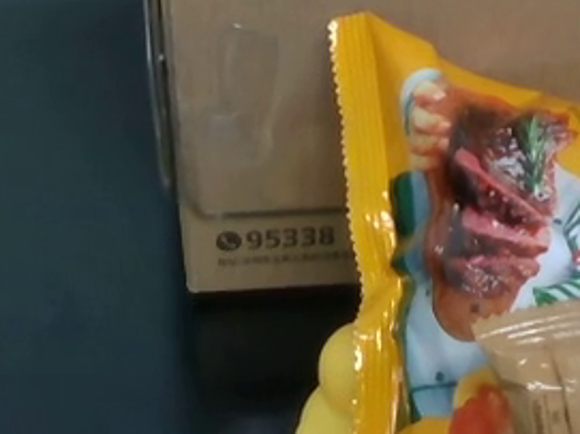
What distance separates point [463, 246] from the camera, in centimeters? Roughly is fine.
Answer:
33
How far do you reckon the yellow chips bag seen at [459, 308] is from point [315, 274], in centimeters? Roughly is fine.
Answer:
12
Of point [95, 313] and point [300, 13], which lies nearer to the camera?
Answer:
point [300, 13]
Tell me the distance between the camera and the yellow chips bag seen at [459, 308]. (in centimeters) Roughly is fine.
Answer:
33
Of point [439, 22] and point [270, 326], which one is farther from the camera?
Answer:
point [270, 326]
